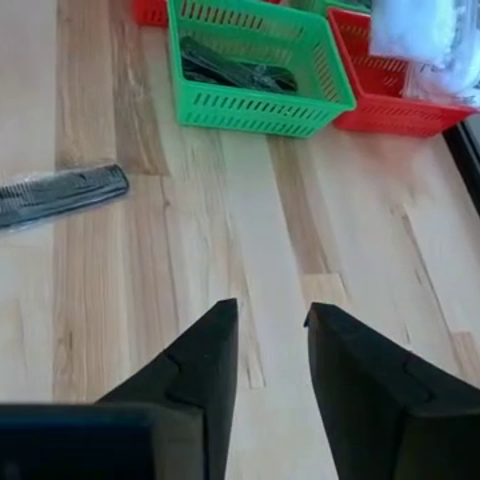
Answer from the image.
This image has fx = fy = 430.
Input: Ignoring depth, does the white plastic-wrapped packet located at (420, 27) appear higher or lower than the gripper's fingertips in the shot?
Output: higher
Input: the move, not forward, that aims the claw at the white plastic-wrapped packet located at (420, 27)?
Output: right by 15.9 centimetres, up by 10.1 centimetres
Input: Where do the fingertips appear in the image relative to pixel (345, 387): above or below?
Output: above
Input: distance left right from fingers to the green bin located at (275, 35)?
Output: right by 2.8 centimetres
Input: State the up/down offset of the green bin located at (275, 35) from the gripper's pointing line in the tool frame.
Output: up by 9.5 centimetres
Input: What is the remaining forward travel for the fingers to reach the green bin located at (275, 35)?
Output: 35.1 centimetres
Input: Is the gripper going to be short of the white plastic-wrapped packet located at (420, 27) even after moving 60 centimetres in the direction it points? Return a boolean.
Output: false
